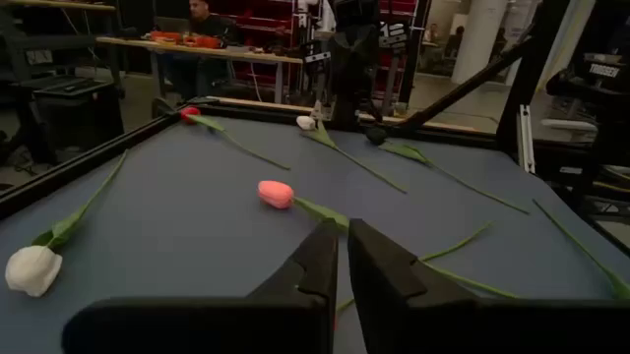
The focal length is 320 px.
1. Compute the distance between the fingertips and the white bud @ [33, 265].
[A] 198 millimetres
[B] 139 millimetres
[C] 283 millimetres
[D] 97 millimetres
C
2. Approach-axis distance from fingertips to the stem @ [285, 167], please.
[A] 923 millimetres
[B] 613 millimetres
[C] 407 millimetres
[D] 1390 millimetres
C
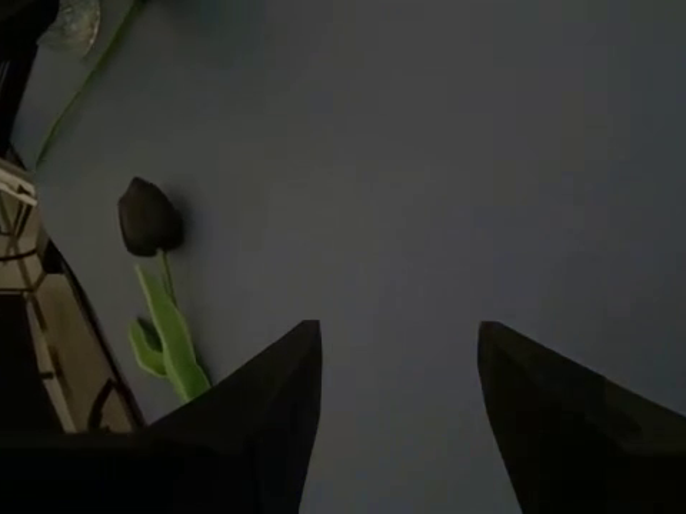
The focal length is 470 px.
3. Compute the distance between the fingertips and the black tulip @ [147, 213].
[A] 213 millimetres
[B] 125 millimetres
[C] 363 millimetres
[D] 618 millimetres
A
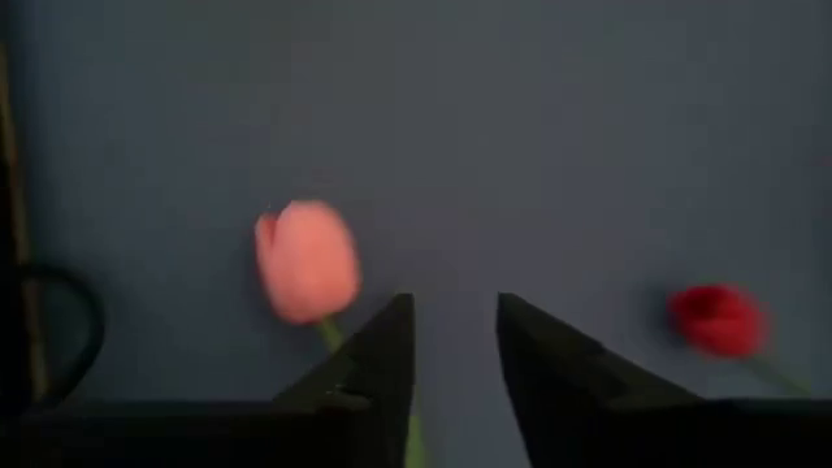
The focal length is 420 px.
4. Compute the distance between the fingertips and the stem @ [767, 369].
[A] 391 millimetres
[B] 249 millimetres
B
